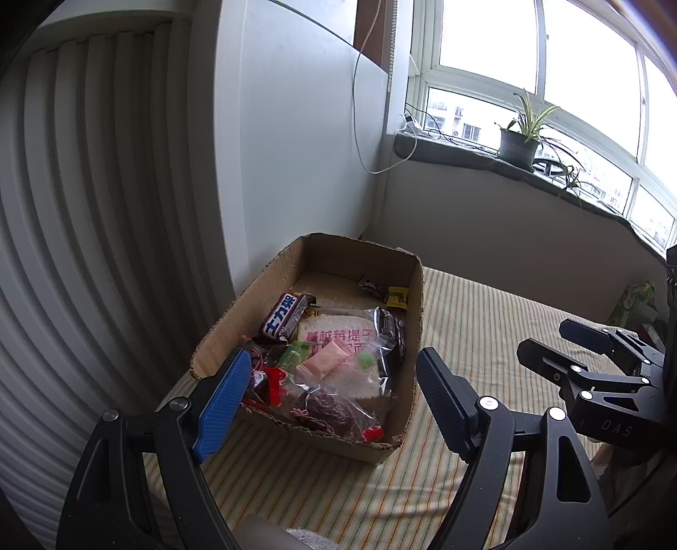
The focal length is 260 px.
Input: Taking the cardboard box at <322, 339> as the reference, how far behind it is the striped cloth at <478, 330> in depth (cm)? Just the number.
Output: 8.0
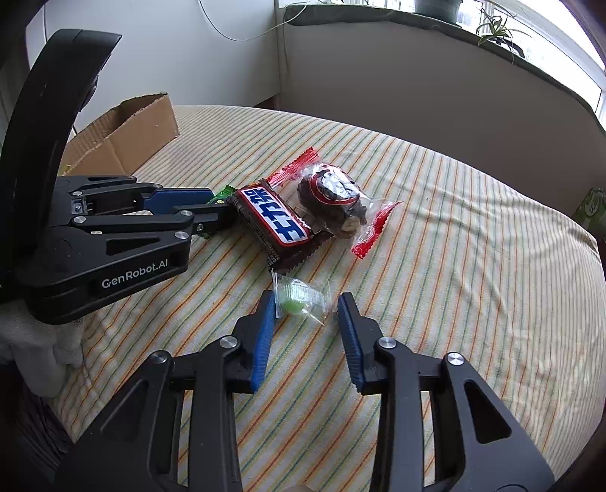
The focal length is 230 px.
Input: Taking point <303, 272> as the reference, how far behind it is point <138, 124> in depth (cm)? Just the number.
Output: 5.3
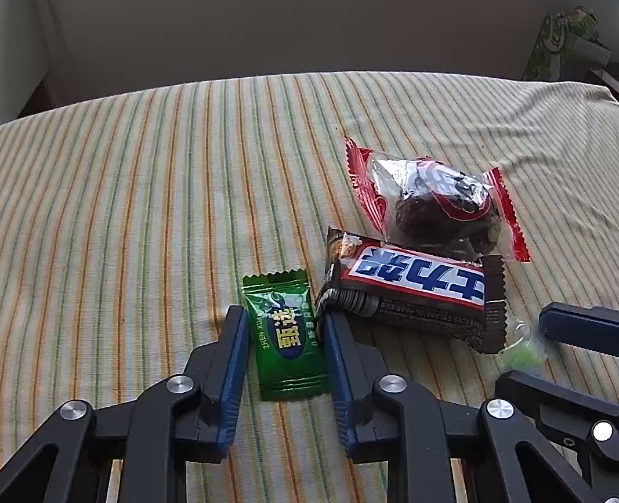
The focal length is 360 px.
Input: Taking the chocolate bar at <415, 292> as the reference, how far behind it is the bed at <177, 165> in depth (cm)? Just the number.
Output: 5.0
